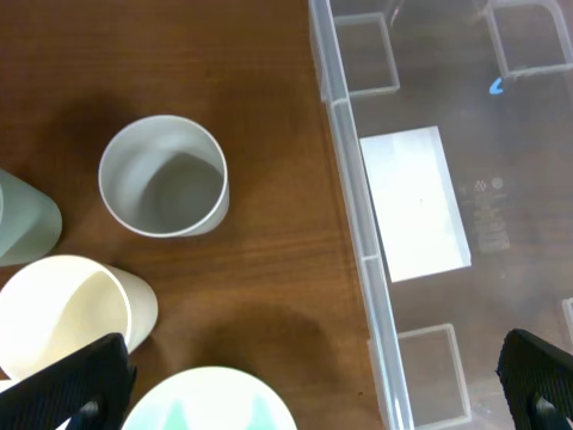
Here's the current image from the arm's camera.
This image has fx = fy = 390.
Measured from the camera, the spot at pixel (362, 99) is 0.340m away.
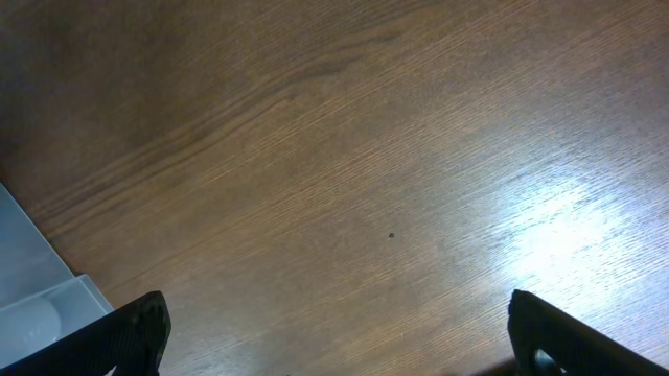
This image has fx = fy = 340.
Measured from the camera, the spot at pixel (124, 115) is 0.299m away.
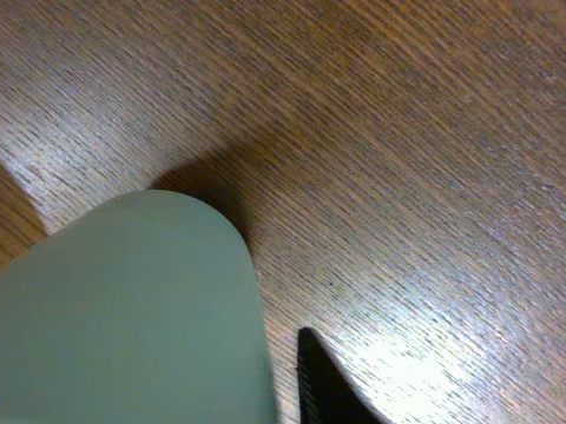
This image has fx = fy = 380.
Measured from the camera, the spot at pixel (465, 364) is 0.129m away.
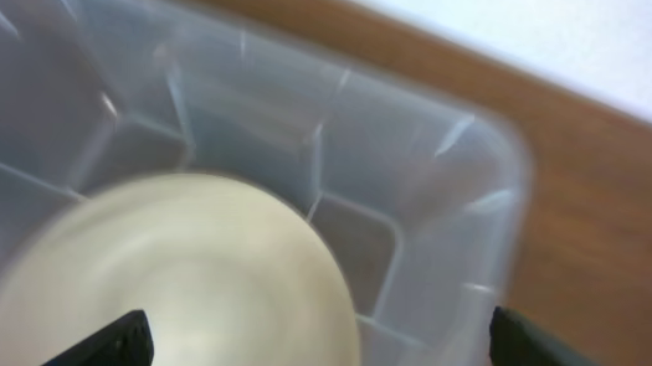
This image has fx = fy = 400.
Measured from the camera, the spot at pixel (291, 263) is 0.240m away.
